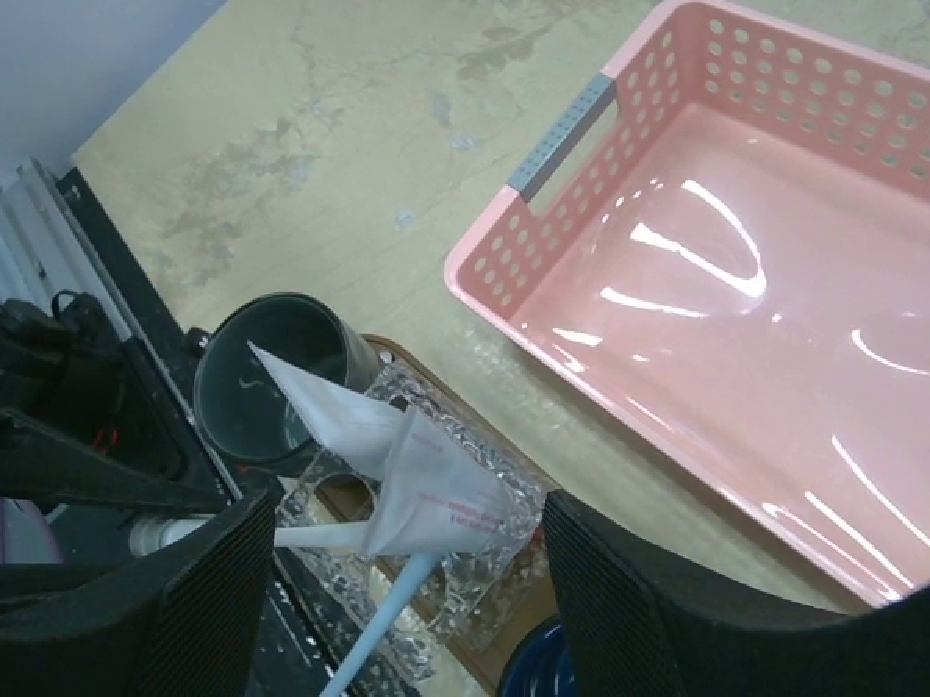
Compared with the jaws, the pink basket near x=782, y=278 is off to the right.
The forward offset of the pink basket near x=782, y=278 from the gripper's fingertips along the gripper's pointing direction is 20.8cm.
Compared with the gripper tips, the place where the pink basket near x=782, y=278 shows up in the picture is higher.
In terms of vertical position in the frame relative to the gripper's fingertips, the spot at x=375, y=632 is further down.
